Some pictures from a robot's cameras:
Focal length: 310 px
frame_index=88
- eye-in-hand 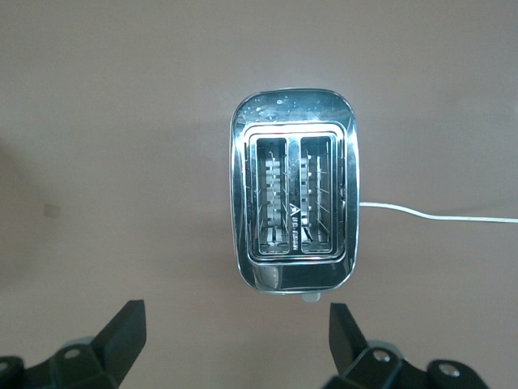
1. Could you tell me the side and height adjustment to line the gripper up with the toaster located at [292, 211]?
right: 5.1 centimeters; up: 1.6 centimeters
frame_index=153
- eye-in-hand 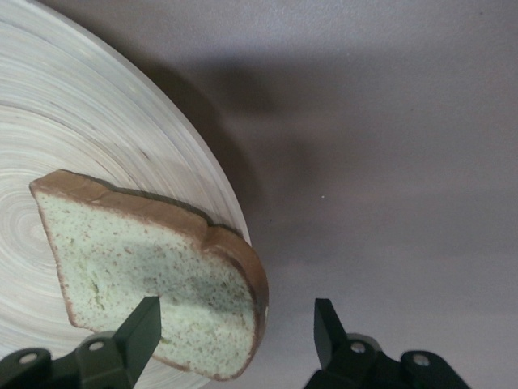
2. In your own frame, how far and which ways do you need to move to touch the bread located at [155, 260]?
left: 4.7 centimeters; up: 2.4 centimeters; forward: 0.9 centimeters
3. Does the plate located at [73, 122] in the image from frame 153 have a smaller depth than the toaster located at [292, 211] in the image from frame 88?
yes
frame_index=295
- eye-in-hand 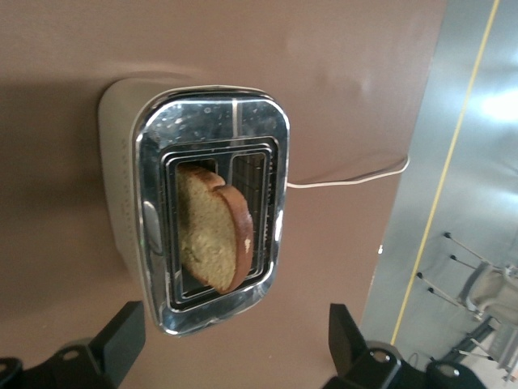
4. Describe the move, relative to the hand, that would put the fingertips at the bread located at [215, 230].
left: 2.8 centimeters; up: 1.8 centimeters; forward: 10.7 centimeters
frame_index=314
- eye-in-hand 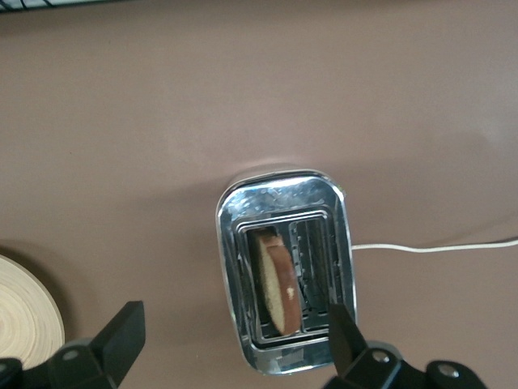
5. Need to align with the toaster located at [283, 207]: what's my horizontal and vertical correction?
right: 3.9 centimeters; up: 2.4 centimeters
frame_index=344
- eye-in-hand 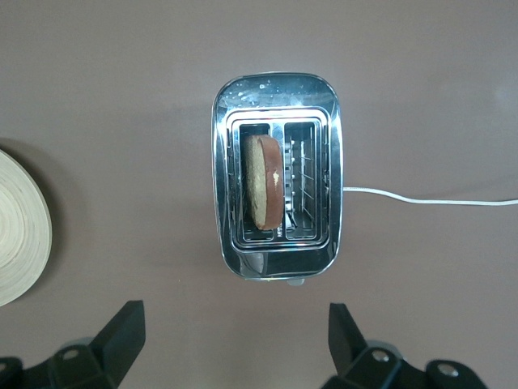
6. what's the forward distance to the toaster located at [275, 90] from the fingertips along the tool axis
approximately 21.2 centimeters
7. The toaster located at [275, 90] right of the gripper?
yes
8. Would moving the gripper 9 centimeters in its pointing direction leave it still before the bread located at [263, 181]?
yes
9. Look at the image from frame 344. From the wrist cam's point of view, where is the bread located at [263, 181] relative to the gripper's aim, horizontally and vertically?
right: 1.5 centimeters; up: 5.6 centimeters
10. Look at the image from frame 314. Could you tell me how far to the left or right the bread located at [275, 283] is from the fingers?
right: 2.8 centimeters
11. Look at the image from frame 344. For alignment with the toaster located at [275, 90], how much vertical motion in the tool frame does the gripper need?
up: 15.6 centimeters
